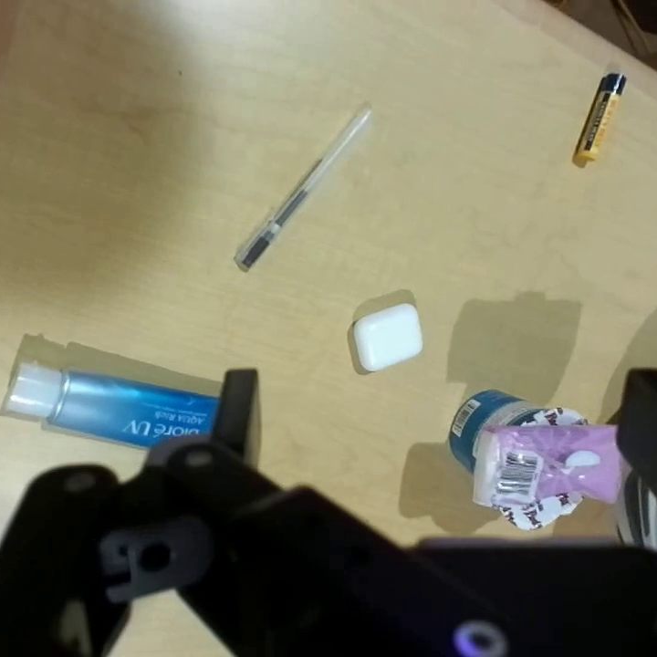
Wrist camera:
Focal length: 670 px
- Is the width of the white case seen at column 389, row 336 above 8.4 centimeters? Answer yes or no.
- No.
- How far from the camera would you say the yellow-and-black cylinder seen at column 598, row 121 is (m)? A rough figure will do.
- The depth is 0.53 meters.
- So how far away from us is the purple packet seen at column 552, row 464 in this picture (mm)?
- Roughly 459 millimeters from the viewpoint.
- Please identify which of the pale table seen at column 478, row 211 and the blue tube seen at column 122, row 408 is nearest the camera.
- That would be the blue tube.
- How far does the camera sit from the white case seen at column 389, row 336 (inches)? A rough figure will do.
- Around 20 inches.
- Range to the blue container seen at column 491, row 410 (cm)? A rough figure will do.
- It's about 54 centimeters away.
